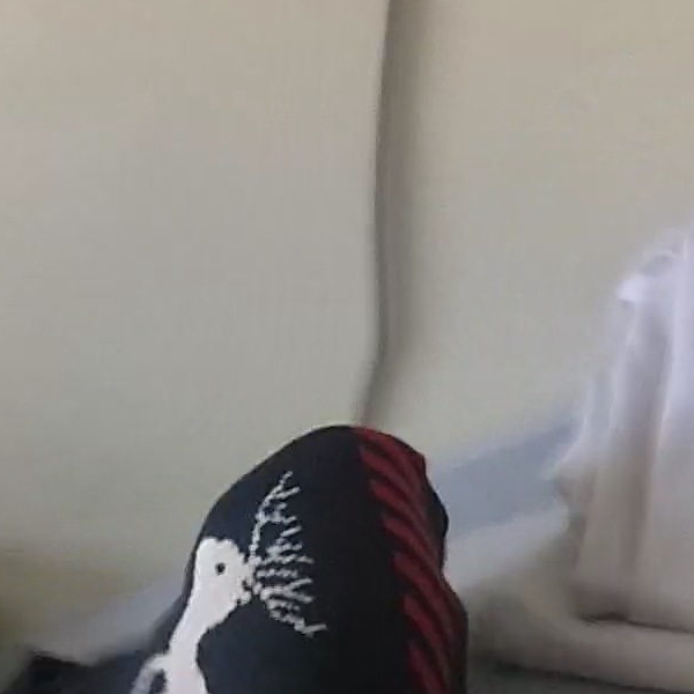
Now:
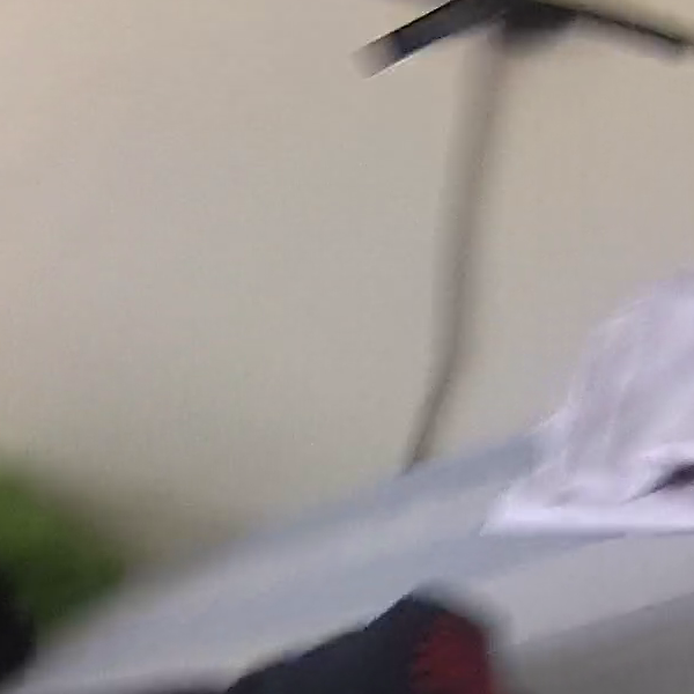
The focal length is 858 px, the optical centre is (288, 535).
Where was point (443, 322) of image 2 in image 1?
[367, 287]
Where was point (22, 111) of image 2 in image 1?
out of view
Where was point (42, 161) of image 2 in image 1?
out of view
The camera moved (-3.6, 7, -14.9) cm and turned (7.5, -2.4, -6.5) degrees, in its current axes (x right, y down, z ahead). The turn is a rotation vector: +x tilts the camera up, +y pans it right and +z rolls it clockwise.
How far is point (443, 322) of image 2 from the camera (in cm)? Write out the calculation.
In image 1: (367, 287)
Lens distortion: too large to triangulate
Depth by eye ≈ 44.1 cm
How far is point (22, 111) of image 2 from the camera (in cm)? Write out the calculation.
In image 1: out of view, so can't triangulate
Depth by eye ≈ 43.5 cm
